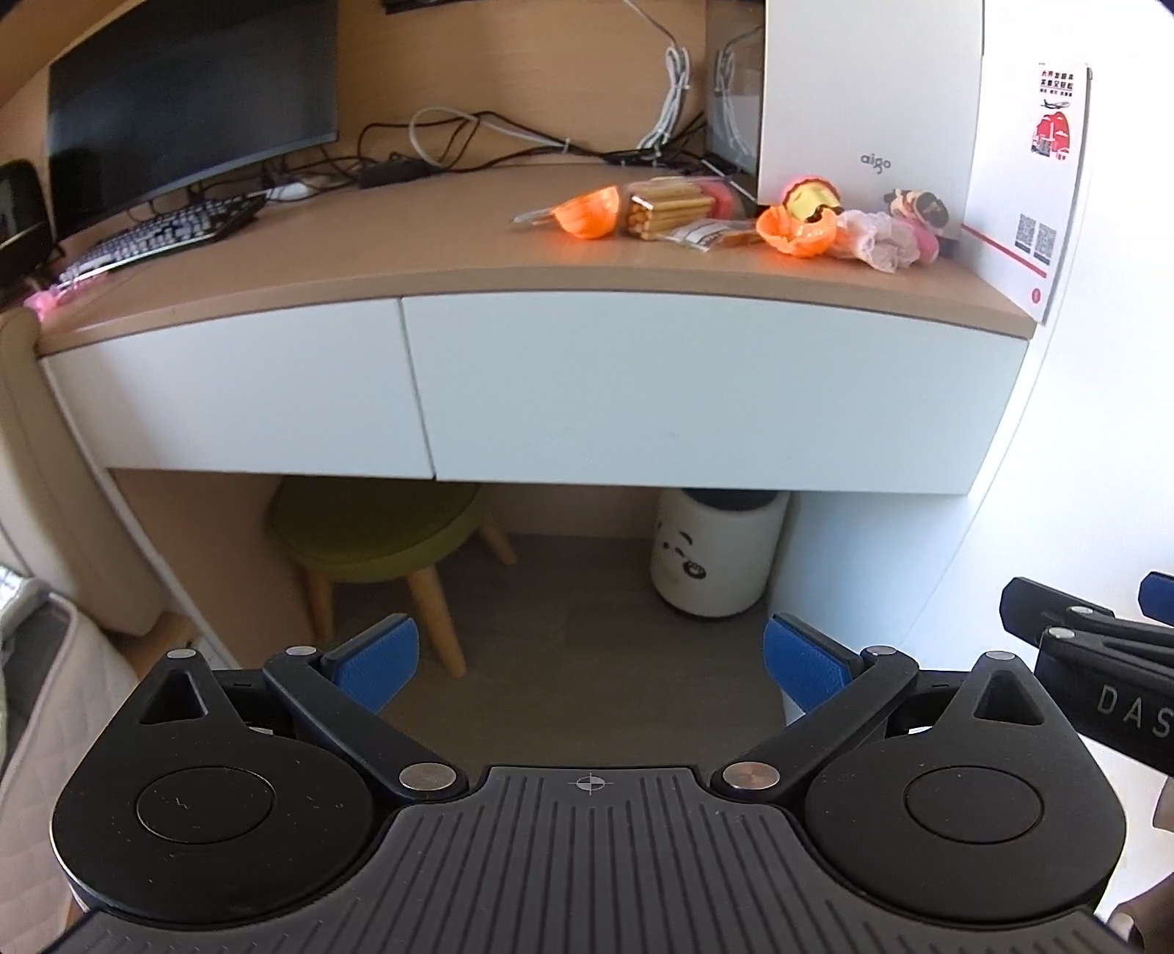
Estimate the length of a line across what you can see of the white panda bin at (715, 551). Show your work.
True span ≈ 30.4 cm
Opposite edges: (653, 542), (773, 559)
Apparent span = √((773 - 653)² + (559 - 542)²) = 121 px
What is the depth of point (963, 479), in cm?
53.4
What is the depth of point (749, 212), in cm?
57.8
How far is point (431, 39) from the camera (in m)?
0.82
